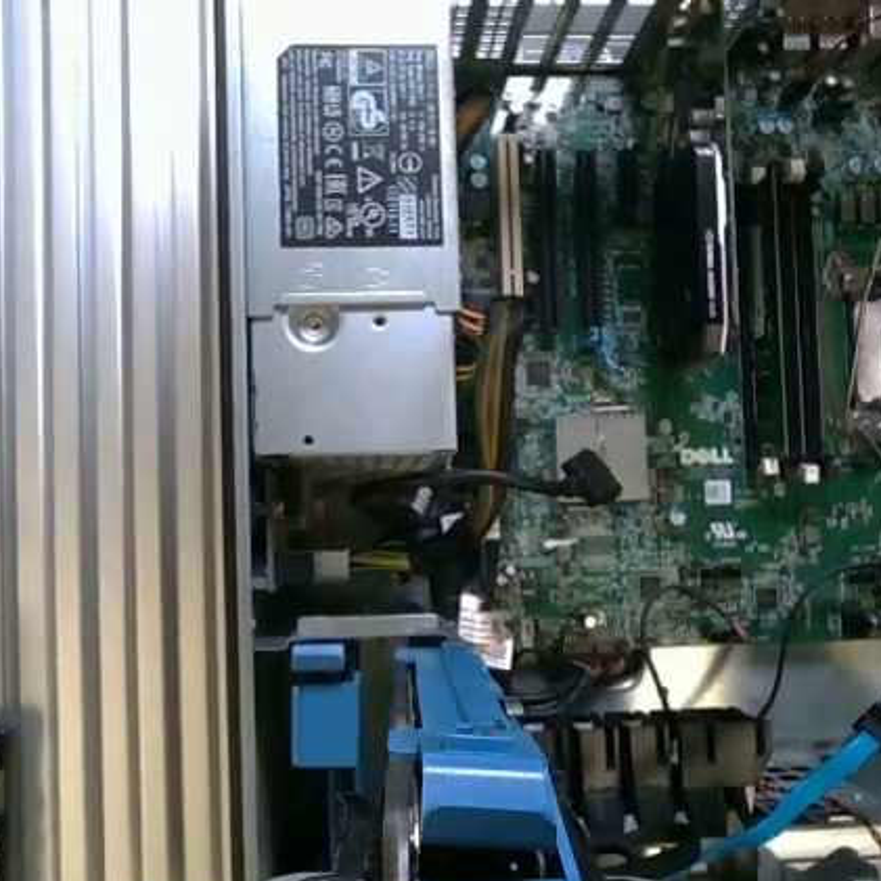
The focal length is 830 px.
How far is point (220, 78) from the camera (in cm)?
25.5
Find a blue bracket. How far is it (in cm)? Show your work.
Position in the image: (327, 681)
Opposite edges: (324, 643), (324, 769)
Apparent span = 769 − 643 = 126 px
Physical span ≈ 4.0 cm
Distance from the camera = focal length × physical span ÷ apparent span = 830 × 4.0 ÷ 126 = 26.3 cm
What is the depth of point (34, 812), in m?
0.412
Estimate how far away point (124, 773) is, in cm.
41.5
